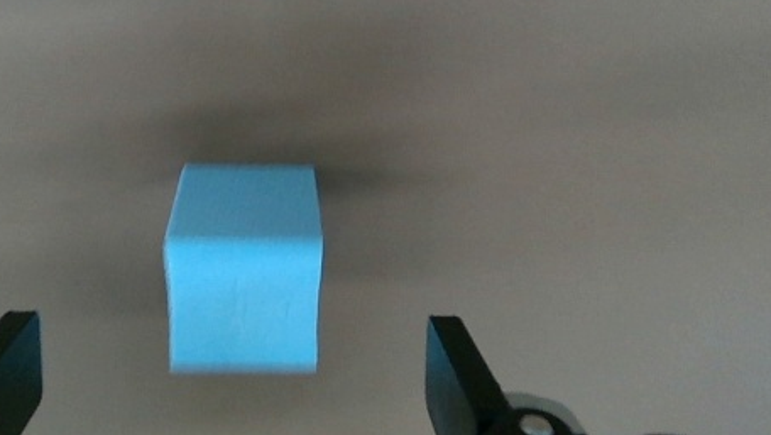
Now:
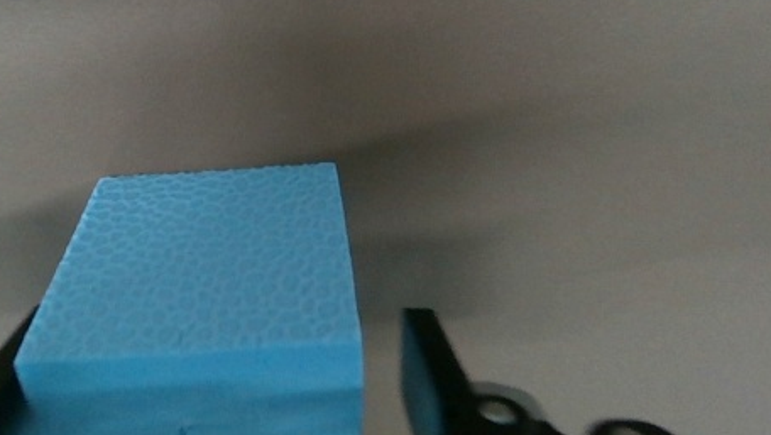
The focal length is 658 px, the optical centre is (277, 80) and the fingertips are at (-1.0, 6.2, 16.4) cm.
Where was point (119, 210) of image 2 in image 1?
[199, 182]
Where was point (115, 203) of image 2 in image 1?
[197, 179]
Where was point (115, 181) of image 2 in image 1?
[194, 168]
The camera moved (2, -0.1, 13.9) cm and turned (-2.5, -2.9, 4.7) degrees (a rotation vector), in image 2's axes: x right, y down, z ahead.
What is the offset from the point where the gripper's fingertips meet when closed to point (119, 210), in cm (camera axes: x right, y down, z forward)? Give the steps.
In image 1: (199, 182)
Lens distortion: small
Corrected for the turn = (199, 182) rotated by (2.5, 2.9, -4.7) degrees = (240, 157)
Disparity in x = 240 − 119 = 121 px
Pixels from centre = 240 − 277 = -37 px
Depth = (focal length × move right − pixels from centre × move ahead) / disparity = (658 × 2 − (-37) × 13.9) / 121 = (1316 − (-514.3)) / 121 = 1830.3 / 121 = 15.1 cm
Right of the camera = (x − centre x) × depth / focal length = (119 − 277) × 15.1 / 658 = -3.6 cm
Down from the camera = (y − centre y) × depth / focal length = (210 − 80) × 15.1 / 658 = 3.0 cm
From the fingertips = (right, down, depth) − fingertips = (-3.6, 3.0, 15.1) − (-1.0, 6.2, 16.4) = (-2.6, -3.2, -1.3) cm
If I closed now, would that point be between the fingertips? no
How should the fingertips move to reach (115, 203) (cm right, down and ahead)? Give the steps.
In image 1: (197, 179)
Lens distortion: small
Corrected for the turn = (197, 179) rotated by (2.5, 2.9, -4.7) degrees = (238, 154)
Disparity in x = 238 − 115 = 123 px
Pixels from centre = 238 − 277 = -39 px
Depth = (focal length × move right − pixels from centre × move ahead) / disparity = (658 × 2 − (-39) × 13.9) / 123 = (1316 − (-542.1)) / 123 = 1858.1 / 123 = 15.1 cm
Right of the camera = (x − centre x) × depth / focal length = (115 − 277) × 15.1 / 658 = -3.7 cm
Down from the camera = (y − centre y) × depth / focal length = (203 − 80) × 15.1 / 658 = 2.8 cm
From the fingertips = (right, down, depth) − fingertips = (-3.7, 2.8, 15.1) − (-1.0, 6.2, 16.4) = (-2.7, -3.4, -1.3) cm
If I closed now, would that point be between the fingertips? no
